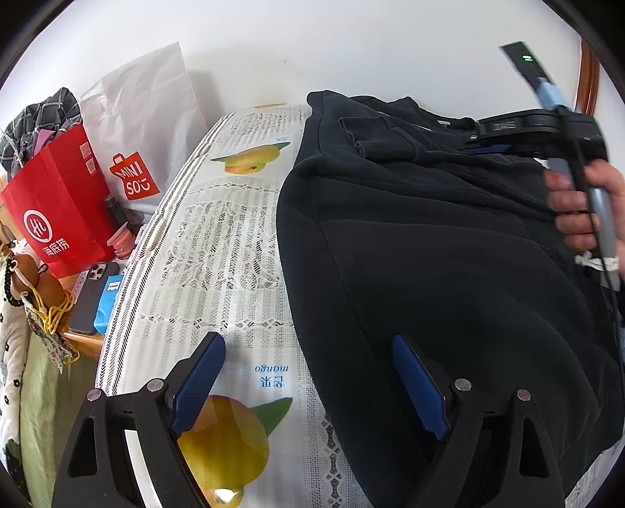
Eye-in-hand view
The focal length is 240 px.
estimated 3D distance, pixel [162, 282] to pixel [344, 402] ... 13.0 centimetres
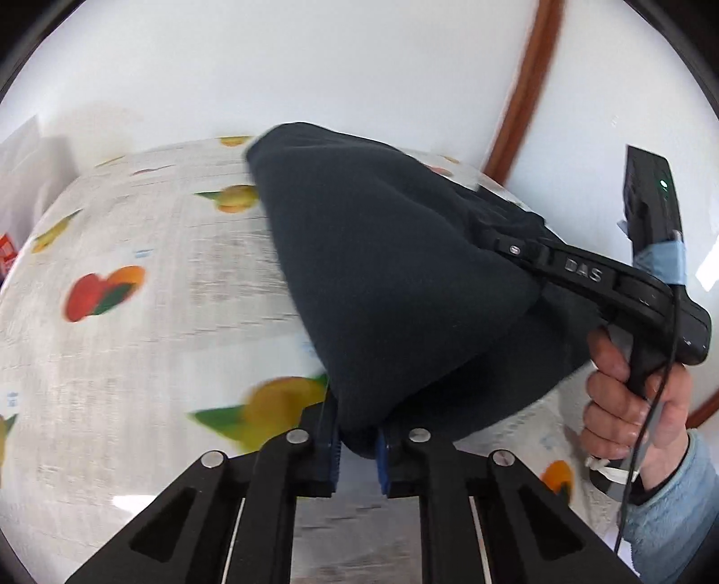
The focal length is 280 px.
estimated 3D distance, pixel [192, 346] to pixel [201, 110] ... 45.7 centimetres
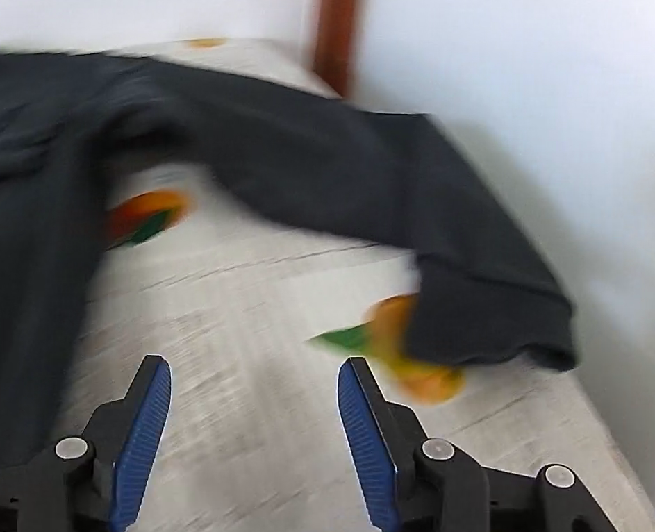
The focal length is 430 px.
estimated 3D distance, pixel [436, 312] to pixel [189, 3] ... 48.9 centimetres
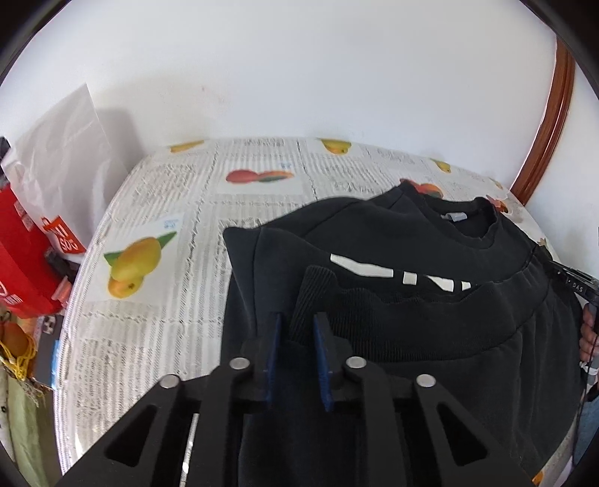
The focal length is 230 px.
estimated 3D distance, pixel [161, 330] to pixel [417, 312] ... 19.3 centimetres
